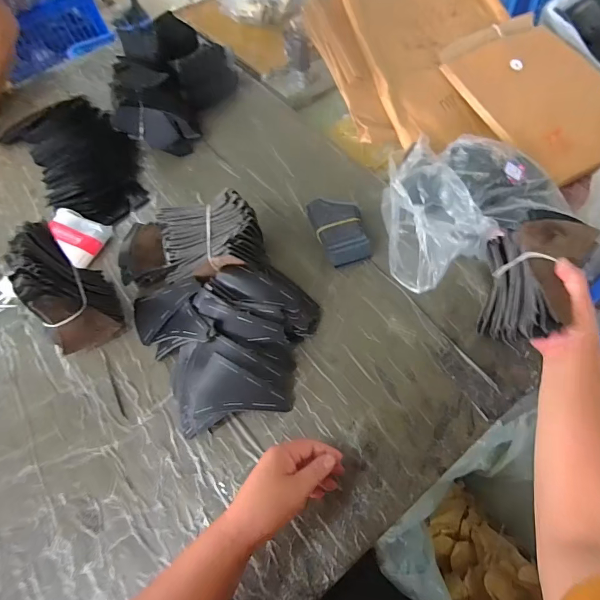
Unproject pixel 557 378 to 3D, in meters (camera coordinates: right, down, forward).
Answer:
(0.292, 0.088, 0.392)

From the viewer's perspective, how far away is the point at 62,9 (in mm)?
1801

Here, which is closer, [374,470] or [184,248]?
[374,470]

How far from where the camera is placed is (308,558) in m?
0.411

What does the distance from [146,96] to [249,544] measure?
0.834 meters

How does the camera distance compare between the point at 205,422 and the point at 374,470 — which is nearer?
the point at 374,470

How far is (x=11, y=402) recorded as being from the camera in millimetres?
575

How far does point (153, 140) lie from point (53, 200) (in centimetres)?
21.0

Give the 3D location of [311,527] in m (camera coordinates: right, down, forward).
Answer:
(0.017, 0.260, 0.425)

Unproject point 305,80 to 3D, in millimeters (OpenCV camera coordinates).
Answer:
(19, -474, 816)

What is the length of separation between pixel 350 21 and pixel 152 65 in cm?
41.3

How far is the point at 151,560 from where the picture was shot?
1.456ft

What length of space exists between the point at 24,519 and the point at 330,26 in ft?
2.906

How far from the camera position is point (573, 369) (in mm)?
379

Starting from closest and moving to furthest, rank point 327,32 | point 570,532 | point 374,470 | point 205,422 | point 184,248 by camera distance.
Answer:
point 570,532 → point 374,470 → point 205,422 → point 184,248 → point 327,32

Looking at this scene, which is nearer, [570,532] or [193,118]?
[570,532]

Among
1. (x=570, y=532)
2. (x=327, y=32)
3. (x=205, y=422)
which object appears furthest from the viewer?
(x=327, y=32)

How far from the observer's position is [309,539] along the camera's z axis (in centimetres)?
42.0

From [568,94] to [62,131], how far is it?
3.312 feet

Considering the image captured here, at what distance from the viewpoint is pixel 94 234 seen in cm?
68.1

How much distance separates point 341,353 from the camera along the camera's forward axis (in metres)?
0.528

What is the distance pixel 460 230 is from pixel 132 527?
53.0cm

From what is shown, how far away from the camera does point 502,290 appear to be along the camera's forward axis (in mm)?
467
